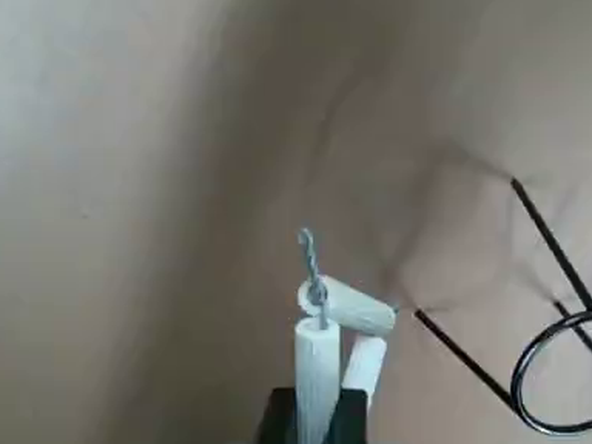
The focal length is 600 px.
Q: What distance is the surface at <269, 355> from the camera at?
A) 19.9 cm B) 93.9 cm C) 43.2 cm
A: C)
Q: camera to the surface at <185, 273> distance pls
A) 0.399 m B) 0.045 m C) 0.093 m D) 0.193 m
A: A)
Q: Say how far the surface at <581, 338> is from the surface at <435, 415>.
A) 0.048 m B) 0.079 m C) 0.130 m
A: C)
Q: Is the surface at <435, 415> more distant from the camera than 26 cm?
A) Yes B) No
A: A)
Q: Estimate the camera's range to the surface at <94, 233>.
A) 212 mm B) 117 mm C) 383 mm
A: C)
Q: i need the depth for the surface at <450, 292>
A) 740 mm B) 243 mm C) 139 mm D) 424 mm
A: D)
